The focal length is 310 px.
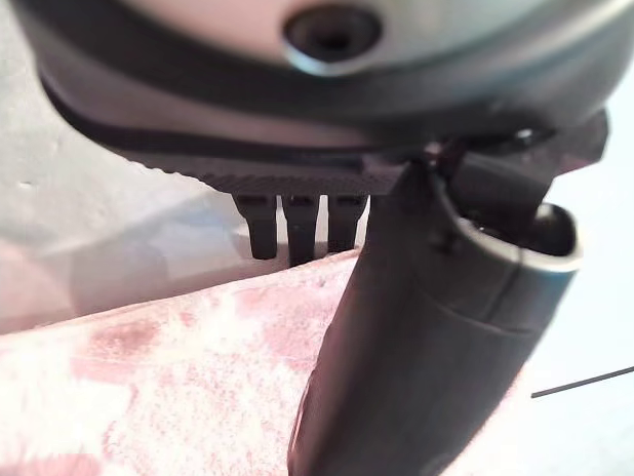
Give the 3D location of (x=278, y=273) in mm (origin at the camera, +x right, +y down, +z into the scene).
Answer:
(-20, 18, 158)

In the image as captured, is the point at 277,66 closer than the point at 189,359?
Yes

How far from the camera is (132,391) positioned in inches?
6.01

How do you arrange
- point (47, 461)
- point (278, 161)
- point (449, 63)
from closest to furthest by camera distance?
point (449, 63) → point (278, 161) → point (47, 461)

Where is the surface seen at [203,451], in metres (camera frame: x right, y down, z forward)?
(-0.055, 0.105, 0.149)

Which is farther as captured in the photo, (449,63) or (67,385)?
(67,385)

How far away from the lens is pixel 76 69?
5.3cm

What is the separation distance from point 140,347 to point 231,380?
4.8cm

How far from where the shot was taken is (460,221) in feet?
0.161

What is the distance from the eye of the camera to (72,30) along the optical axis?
48 millimetres

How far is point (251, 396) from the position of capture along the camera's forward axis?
0.152 m

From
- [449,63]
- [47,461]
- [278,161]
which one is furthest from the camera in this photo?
[47,461]

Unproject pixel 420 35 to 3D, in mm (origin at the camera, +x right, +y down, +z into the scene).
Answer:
(14, -28, 44)

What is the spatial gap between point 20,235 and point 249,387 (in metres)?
0.153

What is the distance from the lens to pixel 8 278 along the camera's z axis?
0.568ft

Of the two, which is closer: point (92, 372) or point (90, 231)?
point (92, 372)

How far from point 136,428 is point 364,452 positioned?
0.451 ft

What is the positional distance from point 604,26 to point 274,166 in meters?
0.056

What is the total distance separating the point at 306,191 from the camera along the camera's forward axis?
0.091m

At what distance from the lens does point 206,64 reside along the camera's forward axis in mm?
49

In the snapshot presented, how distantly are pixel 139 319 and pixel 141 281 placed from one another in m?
0.033

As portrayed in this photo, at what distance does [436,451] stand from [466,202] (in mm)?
50

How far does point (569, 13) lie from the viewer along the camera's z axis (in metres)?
0.039
